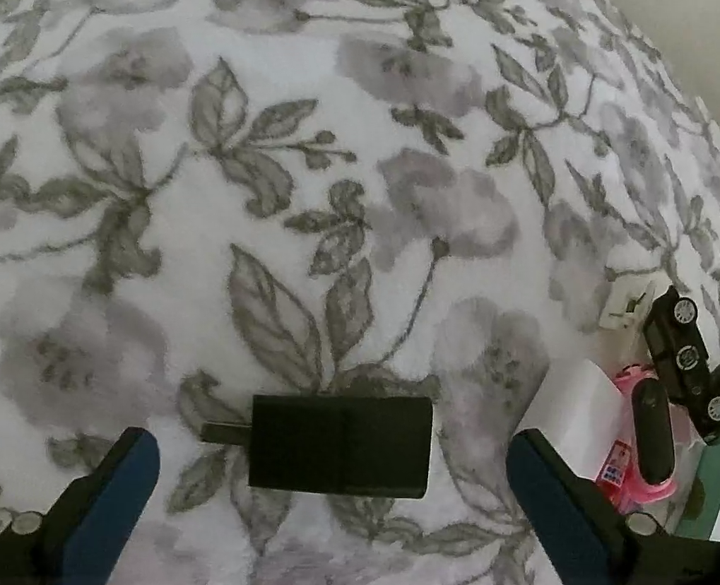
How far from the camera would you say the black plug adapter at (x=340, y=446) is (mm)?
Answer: 114 mm
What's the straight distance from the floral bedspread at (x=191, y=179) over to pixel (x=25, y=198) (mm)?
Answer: 72 mm
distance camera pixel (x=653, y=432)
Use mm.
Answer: 141 mm
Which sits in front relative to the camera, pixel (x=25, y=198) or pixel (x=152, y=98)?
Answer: pixel (x=25, y=198)
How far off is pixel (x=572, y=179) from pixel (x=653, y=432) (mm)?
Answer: 136 mm
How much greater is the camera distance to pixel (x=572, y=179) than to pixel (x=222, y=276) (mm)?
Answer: 60 mm
